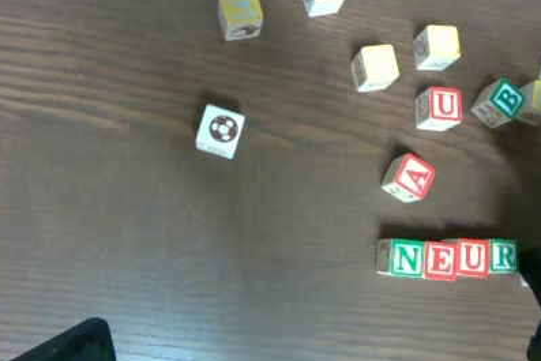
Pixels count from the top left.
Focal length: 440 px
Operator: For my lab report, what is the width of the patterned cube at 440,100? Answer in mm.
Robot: 39
